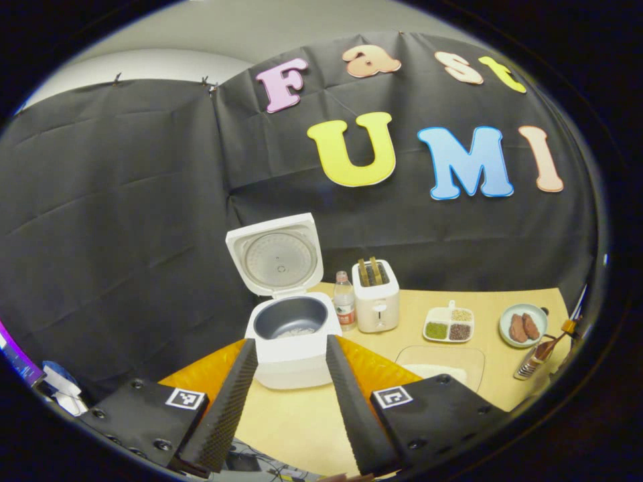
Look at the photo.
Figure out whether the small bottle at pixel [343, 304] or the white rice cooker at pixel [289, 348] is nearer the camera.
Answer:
white rice cooker
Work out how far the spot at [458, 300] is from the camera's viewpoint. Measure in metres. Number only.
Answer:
0.676
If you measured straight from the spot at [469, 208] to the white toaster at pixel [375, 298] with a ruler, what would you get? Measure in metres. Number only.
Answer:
0.574
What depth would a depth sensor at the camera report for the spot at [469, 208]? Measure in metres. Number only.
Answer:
0.715
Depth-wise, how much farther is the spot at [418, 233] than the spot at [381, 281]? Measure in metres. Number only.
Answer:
0.192
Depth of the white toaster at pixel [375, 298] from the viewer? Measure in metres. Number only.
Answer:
0.601
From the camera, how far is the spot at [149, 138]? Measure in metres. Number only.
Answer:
0.697
